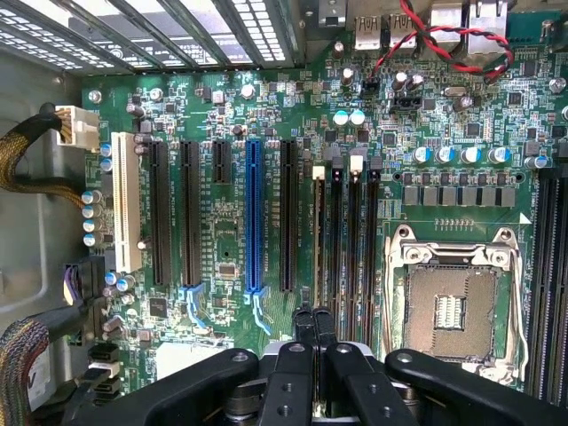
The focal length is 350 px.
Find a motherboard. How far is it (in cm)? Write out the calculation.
Position in the image: (253, 195)
Edges: (86, 205), (538, 200)
Apparent span = sqrt((538 - 86)**2 + (205 - 200)**2) = 452 px
Actual span ~ 26.7 cm
Depth = focal length * actual span / apparent span = 350 * 26.7 / 452 = 20.7 cm
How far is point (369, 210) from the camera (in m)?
0.20
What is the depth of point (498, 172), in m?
0.19
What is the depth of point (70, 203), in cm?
22.2
